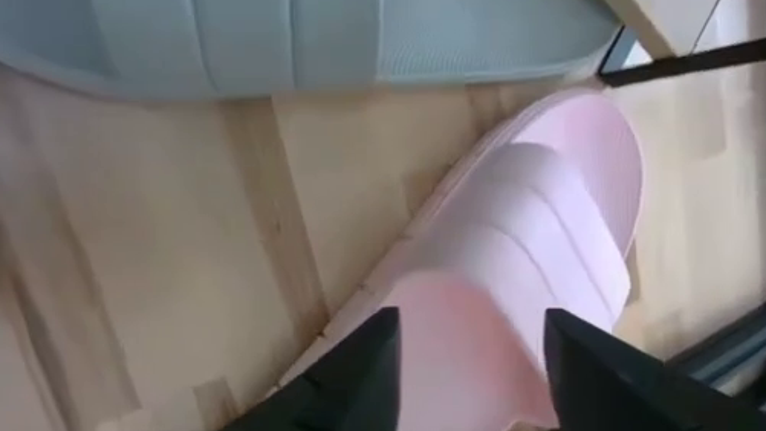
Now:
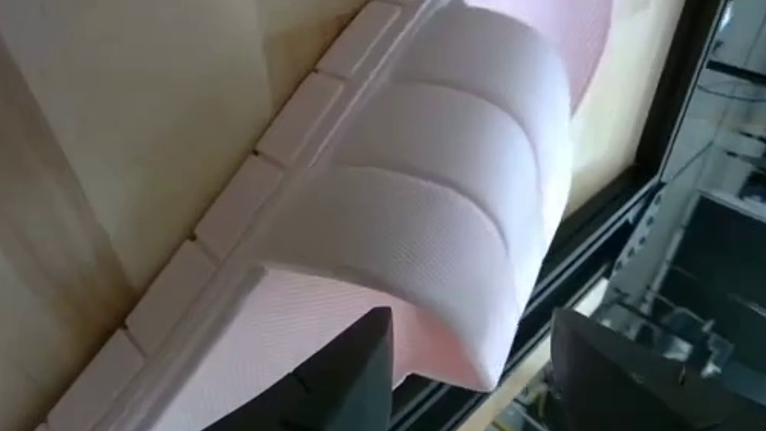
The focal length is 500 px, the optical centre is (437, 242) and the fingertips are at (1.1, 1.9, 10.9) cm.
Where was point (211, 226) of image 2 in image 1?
[372, 279]
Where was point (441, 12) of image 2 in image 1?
[498, 150]
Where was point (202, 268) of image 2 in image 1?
[365, 300]
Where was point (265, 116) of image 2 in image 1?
[405, 219]
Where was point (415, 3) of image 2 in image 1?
[483, 149]
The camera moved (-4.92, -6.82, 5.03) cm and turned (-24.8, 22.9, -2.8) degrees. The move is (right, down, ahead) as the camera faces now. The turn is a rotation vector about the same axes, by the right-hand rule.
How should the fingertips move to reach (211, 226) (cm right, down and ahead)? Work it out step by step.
Match in image 1: (372, 279)
Lens distortion: small
With the camera's turn undone = (372, 279) rotated by (24.8, -22.9, 2.8) degrees = (131, 29)
Parallax in y = 29 - 226 = -197 px
Pixels from centre = 29 - 242 = -213 px
Depth = (focal length * move down - pixels from centre * move ahead) / parallax = (500 * (-6.82) - (-213) * 5.03) / (-197) = (-3410 - (-1071.39)) / (-197) = -2338.61 / (-197) = 11.9 cm
Right of the camera = (x - centre x) * depth / focal length = (211 - 437) * 11.9 / 500 = -5.4 cm
Down from the camera = (y - centre y) * depth / focal length = (226 - 242) * 11.9 / 500 = -0.4 cm
Offset = (right, down, depth) - fingertips = (-5.4, -0.4, 11.9) - (1.1, 1.9, 10.9) = (-6.5, -2.3, 1.0) cm
Is that point where the fingertips would close? no
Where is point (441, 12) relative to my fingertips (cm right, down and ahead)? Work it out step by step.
Match in image 1: (498, 150)
Lens distortion: small
With the camera's turn undone = (498, 150) rotated by (24.8, -22.9, 2.8) degrees = (294, -124)
Parallax in x = 294 - 441 = -147 px
Pixels from centre = 294 - 437 = -143 px
Depth = (focal length * move right - pixels from centre * move ahead) / parallax = (500 * (-4.92) - (-143) * 5.03) / (-147) = (-2460 - (-719.29)) / (-147) = -1740.71 / (-147) = 11.8 cm
Right of the camera = (x - centre x) * depth / focal length = (441 - 437) * 11.8 / 500 = 0.1 cm
Down from the camera = (y - centre y) * depth / focal length = (12 - 242) * 11.8 / 500 = -5.4 cm
Offset = (right, down, depth) - fingertips = (0.1, -5.4, 11.8) - (1.1, 1.9, 10.9) = (-1.0, -7.3, 0.9) cm
Is that point where the fingertips would close? no
